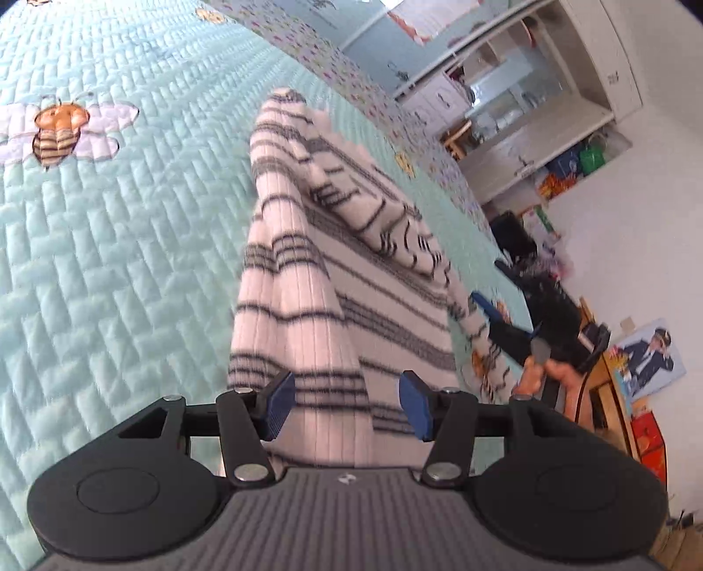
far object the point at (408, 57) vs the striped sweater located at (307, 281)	The point at (408, 57)
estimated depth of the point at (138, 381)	14 centimetres
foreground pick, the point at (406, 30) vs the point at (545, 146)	The point at (406, 30)
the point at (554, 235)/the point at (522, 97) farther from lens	The point at (522, 97)
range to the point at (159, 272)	18 centimetres
